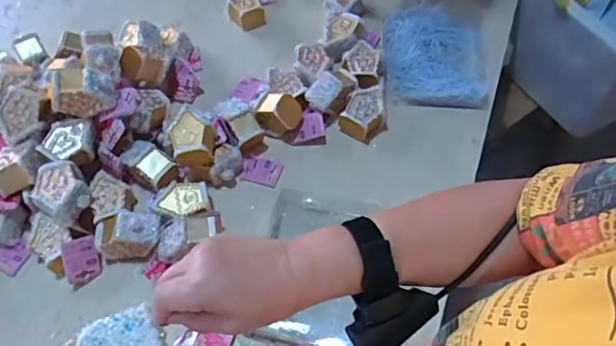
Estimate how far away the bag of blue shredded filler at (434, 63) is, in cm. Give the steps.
Edges: (382, 56), (482, 56)
Physical span ≈ 17.7 cm
Span in the image = 482 - 382 = 100 px
Focal length ≈ 510 px
Depth = focal length * physical span / span in the image = 510 * 17.7 / 100 = 90.3 cm
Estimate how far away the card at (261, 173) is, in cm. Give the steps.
Edges: (243, 165), (281, 176)
Physical span ≈ 6.2 cm
Span in the image = sqrt((281 - 243)^2 + (176 - 165)^2) = 40 px
Depth = focal length * physical span / span in the image = 510 * 6.2 / 40 = 79.0 cm
